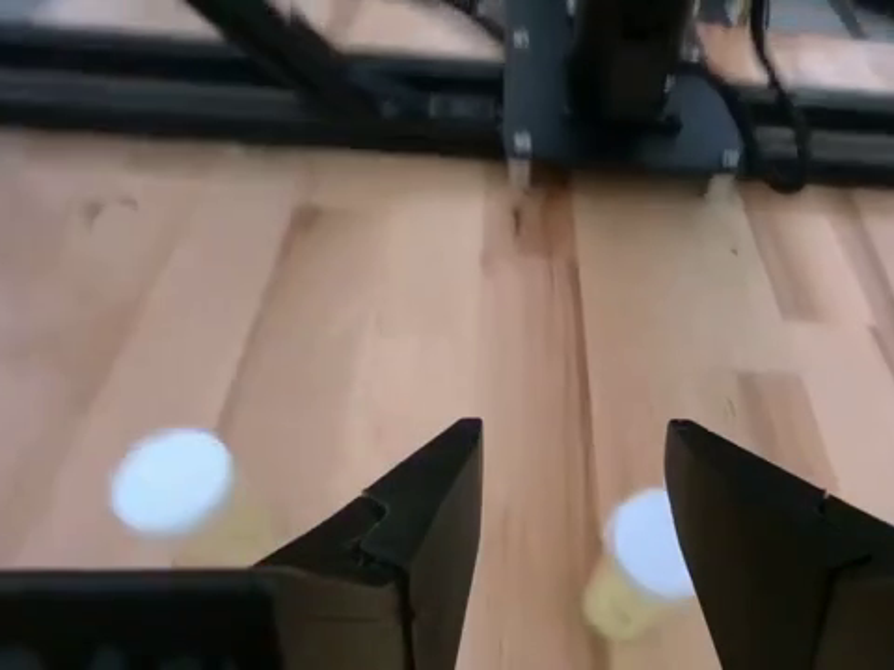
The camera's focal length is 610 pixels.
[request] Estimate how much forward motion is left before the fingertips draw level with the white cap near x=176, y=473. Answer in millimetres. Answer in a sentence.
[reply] Only counting the approach direction, the white cap near x=176, y=473 is forward of the fingertip plane by 34 millimetres.
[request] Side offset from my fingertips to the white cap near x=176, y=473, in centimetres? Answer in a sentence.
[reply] To line the gripper up with the white cap near x=176, y=473, it needs to move 9.9 centimetres to the left.
